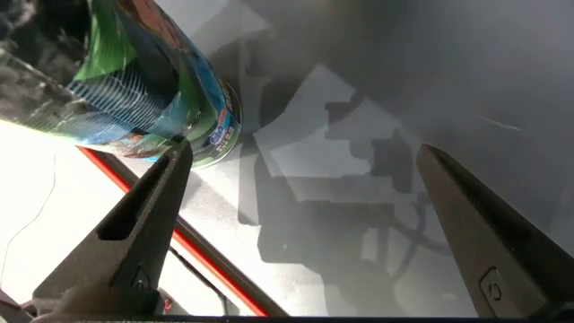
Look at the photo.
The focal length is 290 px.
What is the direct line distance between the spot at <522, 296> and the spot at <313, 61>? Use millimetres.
It comes to 186 millimetres.
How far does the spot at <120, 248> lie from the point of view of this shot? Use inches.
2.8 inches from the camera.
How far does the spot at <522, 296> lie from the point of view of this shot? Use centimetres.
The camera is 6.9 centimetres from the spot at <522, 296>.
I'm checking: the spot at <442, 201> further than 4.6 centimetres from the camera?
yes
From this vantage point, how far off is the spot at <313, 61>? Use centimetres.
21.8 centimetres or so.
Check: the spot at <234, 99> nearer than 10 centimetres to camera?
no
